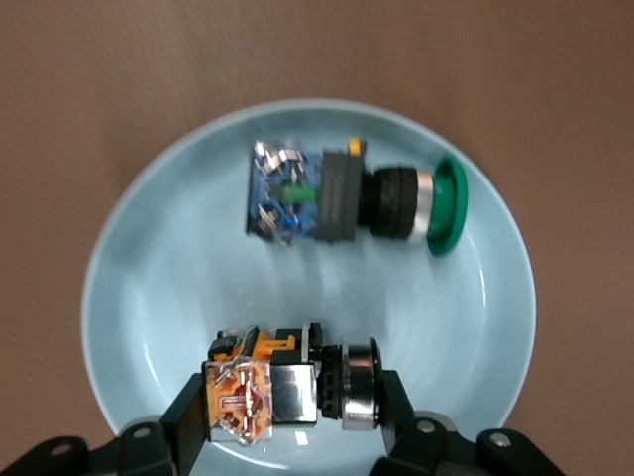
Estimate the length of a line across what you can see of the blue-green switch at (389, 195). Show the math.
Real size ~ 7.8 cm
Edges: (249, 184), (466, 202)
Apparent size = sqrt((466 - 249)**2 + (202 - 184)**2) = 218 px
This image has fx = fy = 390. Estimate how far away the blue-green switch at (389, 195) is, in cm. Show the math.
Distance from the camera = focal length * real size / apparent size = 390 * 7.8 / 218 = 14.0 cm
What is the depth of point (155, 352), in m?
0.17
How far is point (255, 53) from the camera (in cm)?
15.7
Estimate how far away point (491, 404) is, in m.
0.17
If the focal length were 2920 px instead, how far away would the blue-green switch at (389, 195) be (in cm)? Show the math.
Distance from the camera = focal length * real size / apparent size = 2920 * 7.8 / 218 = 104.5 cm
